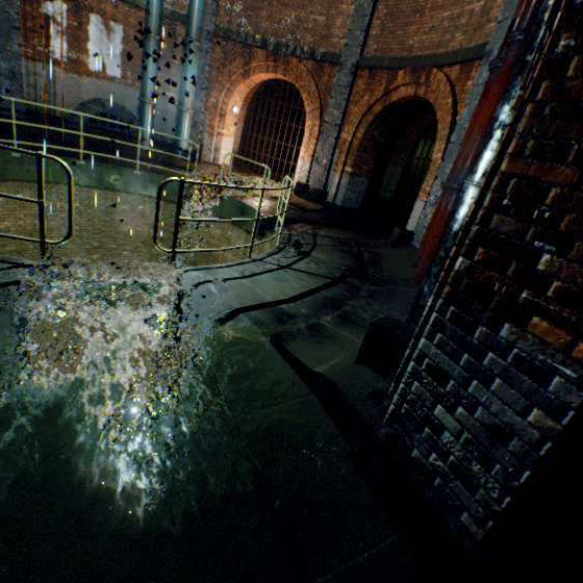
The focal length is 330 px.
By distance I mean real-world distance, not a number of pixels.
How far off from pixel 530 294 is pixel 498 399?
56cm

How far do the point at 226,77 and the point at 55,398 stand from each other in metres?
12.9

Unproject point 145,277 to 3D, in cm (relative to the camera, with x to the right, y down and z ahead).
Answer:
(-522, -52, 1221)

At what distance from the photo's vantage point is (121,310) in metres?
4.38

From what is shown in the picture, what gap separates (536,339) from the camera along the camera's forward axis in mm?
1511

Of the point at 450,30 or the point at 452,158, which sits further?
the point at 450,30

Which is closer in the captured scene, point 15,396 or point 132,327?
point 15,396

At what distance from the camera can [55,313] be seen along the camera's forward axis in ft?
12.7

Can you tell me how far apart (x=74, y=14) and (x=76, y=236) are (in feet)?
23.0

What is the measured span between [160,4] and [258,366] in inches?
524

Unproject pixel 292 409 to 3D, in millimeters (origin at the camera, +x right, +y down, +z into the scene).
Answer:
(10, 1009, 2886)

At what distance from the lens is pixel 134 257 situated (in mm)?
11796

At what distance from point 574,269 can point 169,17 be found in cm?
1465

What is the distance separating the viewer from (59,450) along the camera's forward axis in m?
2.30

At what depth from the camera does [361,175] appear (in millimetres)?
11424

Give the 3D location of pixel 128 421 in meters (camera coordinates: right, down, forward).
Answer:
(-1.23, 0.98, 2.62)

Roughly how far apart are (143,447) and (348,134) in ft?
35.9

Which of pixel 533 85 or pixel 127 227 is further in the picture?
pixel 127 227

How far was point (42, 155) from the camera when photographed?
3577mm

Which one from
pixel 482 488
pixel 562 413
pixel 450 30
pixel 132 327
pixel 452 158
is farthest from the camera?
pixel 450 30

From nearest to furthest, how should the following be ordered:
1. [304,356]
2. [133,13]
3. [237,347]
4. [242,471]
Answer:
1. [242,471]
2. [304,356]
3. [237,347]
4. [133,13]

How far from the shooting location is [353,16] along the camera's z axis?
1006 centimetres

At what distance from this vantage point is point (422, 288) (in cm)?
410
